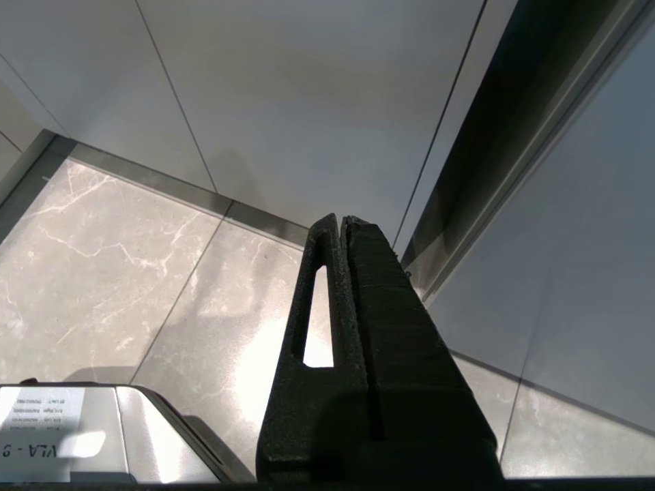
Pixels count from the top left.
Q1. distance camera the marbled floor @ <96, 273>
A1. 83 centimeters

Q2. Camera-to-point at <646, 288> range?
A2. 39 centimeters

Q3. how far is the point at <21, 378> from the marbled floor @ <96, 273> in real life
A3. 22 centimeters

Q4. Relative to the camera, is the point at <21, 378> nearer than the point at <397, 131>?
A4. No

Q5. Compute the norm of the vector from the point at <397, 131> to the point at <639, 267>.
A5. 25 centimeters

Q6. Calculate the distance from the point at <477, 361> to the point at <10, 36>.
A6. 87 centimeters

